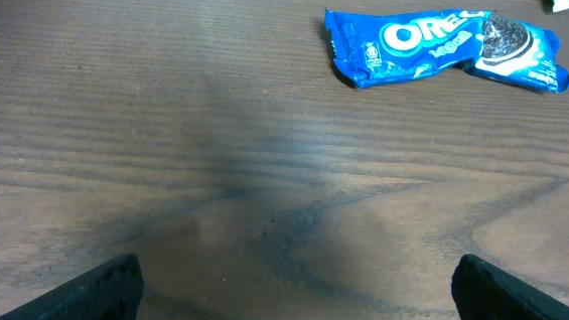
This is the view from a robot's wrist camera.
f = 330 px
What lateral offset do the fingertips have to make up to be aligned with the oreo pack @ (399, 48)?
Right: 7.0 cm

How far ahead of the fingertips, in the direction they point, is the oreo pack @ (399, 48)?
Approximately 15.6 cm

